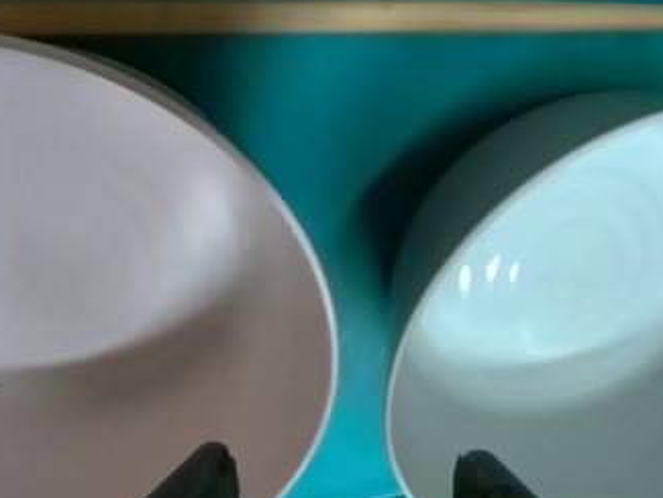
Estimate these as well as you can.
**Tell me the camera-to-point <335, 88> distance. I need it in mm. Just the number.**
148

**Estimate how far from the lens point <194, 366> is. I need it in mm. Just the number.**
164

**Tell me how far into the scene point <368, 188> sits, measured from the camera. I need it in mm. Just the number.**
160

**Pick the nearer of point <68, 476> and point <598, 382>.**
point <68, 476>

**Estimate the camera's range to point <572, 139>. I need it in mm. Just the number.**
121

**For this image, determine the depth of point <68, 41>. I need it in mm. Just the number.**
134

